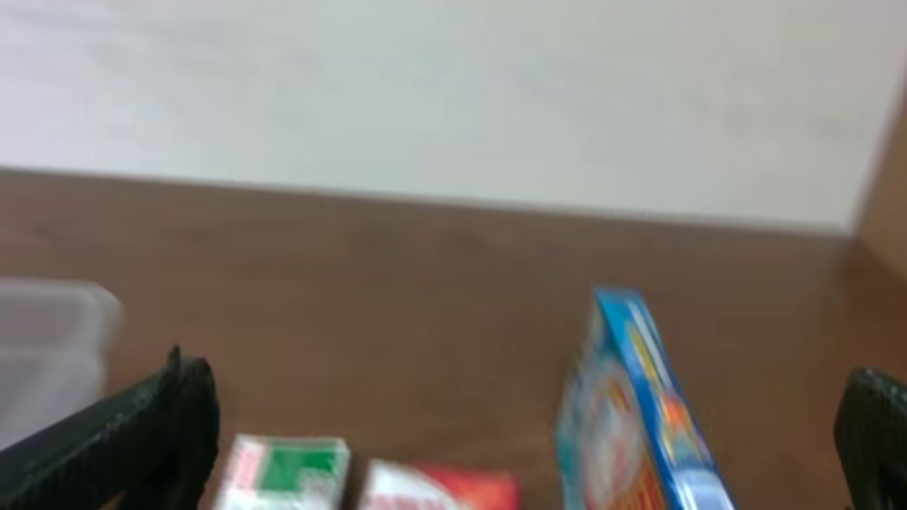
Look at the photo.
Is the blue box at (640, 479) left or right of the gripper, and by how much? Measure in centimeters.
Around 4.4 cm right.
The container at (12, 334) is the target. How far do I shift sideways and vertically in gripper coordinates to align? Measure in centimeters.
You'd move 22.1 cm left and 9.8 cm down.
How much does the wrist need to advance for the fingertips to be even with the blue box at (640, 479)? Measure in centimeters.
10.2 cm.
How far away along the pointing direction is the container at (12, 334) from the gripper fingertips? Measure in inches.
Looks like 5.6 in.
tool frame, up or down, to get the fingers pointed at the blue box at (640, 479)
It's down in the gripper's frame.
